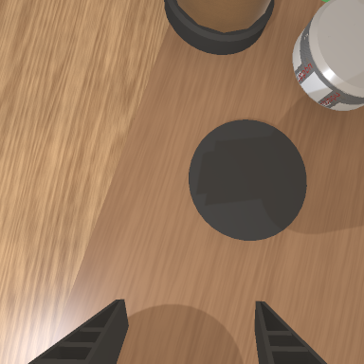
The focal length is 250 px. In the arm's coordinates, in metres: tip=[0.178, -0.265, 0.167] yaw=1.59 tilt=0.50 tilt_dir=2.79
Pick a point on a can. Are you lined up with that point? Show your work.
Can: at (350, 54)
Spot straight below the gripper: (180, 264)
Offset right in the image ~ 0.124 m
Offset up in the image ~ 0.156 m
Image right, in the arm's axes = (cos(yaw), sin(yaw)) = (cos(1.59), sin(1.59)) = (-0.019, 1.000)
Image up, in the arm's axes = (-sin(yaw), cos(yaw)) = (-1.000, -0.019)
Move = offset right * image right + offset up * image up = 0.124 * (-0.019, 1.000) + 0.156 * (-1.000, -0.019) = (-0.158, 0.121) m
Target = tip + move = (0.178, -0.265) + (-0.158, 0.121) = (0.020, -0.144) m
Length of the move = sqrt((-0.158)**2 + 0.121**2) = 0.199 m
Lined up (within 0.02 m)? 0.199 >= 0.02, so no
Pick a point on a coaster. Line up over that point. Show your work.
Coaster: at (247, 180)
Spot straight below the gripper: (180, 264)
Offset right in the image ~ 0.052 m
Offset up in the image ~ 0.063 m
Image right, in the arm's axes = (cos(yaw), sin(yaw)) = (cos(1.59), sin(1.59)) = (-0.019, 1.000)
Image up, in the arm's axes = (-sin(yaw), cos(yaw)) = (-1.000, -0.019)
Move = offset right * image right + offset up * image up = 0.052 * (-0.019, 1.000) + 0.063 * (-1.000, -0.019) = (-0.064, 0.051) m
Target = tip + move = (0.178, -0.265) + (-0.064, 0.051) = (0.114, -0.214) m
Length of the move = sqrt((-0.064)**2 + 0.051**2) = 0.082 m
Lined up before the move (within 0.02 m)? 0.082 >= 0.02, so no
